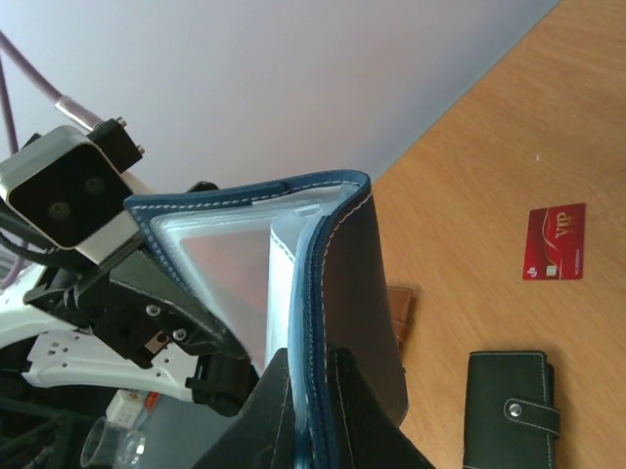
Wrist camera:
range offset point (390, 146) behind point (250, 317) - 570 millimeters
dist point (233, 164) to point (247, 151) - 35 millimeters
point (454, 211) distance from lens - 506 millimeters
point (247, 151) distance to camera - 663 millimeters
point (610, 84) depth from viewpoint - 429 millimeters
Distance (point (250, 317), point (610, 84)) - 503 millimeters
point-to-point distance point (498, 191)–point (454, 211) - 60 millimeters
